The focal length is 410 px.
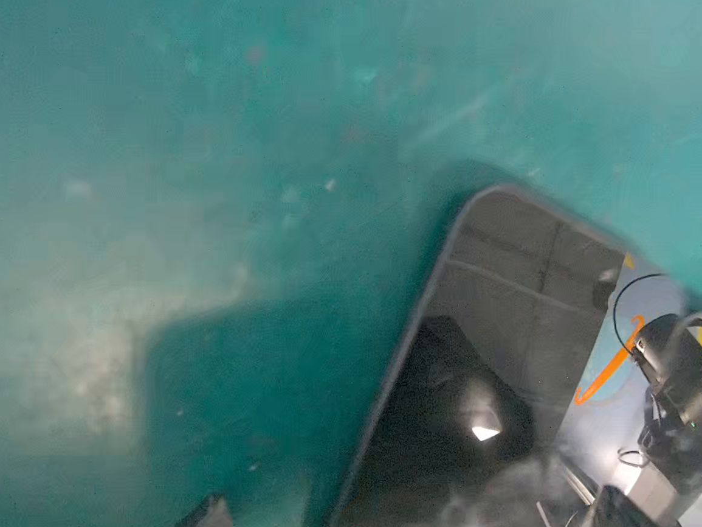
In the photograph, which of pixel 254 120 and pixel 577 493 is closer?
pixel 254 120

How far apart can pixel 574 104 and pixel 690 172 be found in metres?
0.043

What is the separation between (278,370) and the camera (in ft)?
0.313

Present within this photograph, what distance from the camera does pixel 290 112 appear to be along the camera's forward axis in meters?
0.089

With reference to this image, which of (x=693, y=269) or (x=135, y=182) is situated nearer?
(x=135, y=182)

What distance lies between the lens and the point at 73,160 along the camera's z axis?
8.5cm

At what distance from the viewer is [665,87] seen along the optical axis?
0.325ft

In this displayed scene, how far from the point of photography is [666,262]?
0.106 meters

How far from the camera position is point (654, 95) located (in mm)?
99

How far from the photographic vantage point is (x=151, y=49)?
0.276 ft

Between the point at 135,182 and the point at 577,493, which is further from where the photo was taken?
the point at 577,493

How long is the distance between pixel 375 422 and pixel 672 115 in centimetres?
11.0

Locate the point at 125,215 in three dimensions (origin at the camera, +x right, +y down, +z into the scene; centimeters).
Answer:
(-4.3, -0.8, 8.7)

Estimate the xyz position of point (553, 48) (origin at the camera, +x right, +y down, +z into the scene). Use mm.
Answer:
(49, -48, 94)

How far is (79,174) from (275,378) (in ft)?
0.174

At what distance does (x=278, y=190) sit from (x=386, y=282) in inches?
1.20

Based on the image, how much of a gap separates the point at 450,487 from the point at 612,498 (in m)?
0.041

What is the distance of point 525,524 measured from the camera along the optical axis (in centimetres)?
10.8

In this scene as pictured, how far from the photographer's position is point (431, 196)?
9.4 centimetres

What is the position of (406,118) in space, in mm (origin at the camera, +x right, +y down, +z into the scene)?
(13, -30, 92)
